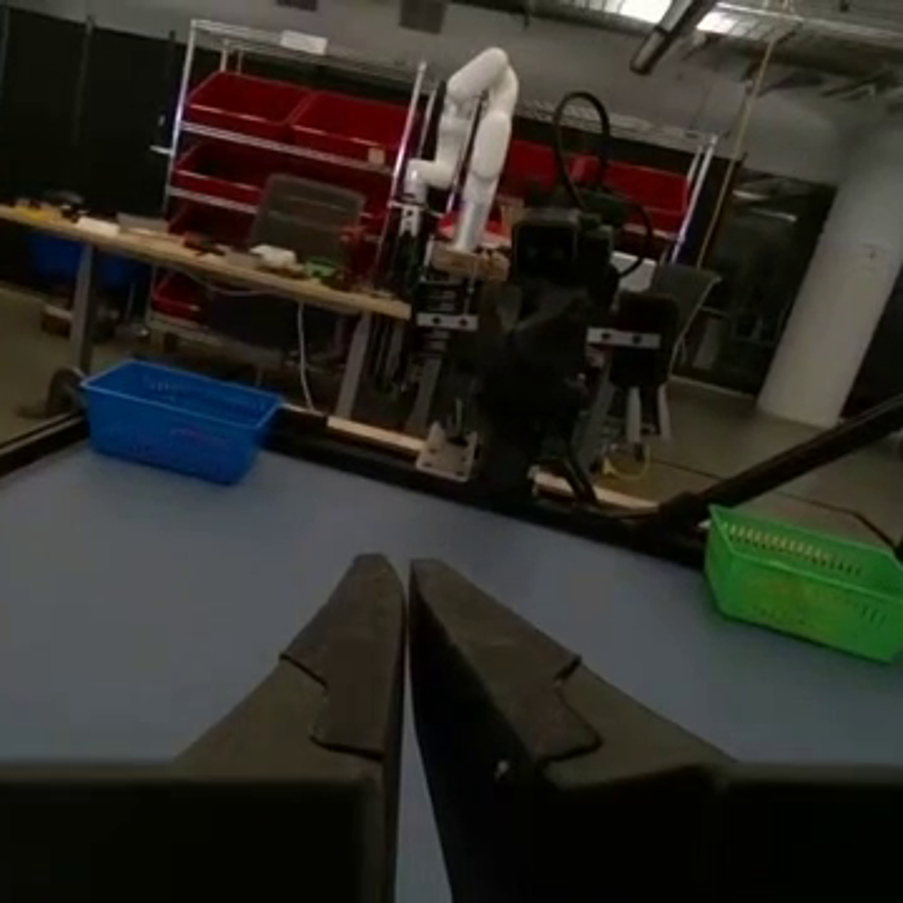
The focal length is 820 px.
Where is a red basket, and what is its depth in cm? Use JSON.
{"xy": [244, 104], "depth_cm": 386.9}
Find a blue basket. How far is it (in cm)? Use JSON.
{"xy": [176, 422], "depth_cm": 64.6}
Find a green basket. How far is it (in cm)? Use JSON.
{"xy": [823, 588], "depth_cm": 59.9}
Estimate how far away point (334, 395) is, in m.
3.312
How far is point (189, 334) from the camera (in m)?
3.564
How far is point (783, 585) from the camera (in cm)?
60.7
